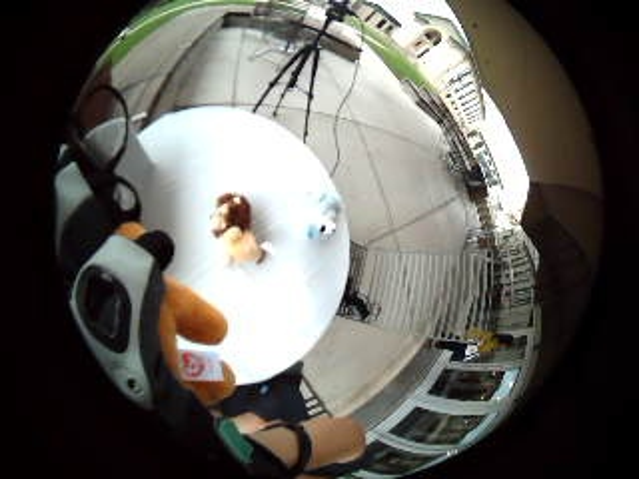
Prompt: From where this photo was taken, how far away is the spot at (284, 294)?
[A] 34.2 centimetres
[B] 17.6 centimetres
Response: [A] 34.2 centimetres

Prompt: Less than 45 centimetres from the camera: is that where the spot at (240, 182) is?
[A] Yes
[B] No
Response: [A] Yes

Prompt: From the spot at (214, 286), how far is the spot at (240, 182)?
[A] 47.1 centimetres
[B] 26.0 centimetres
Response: [B] 26.0 centimetres

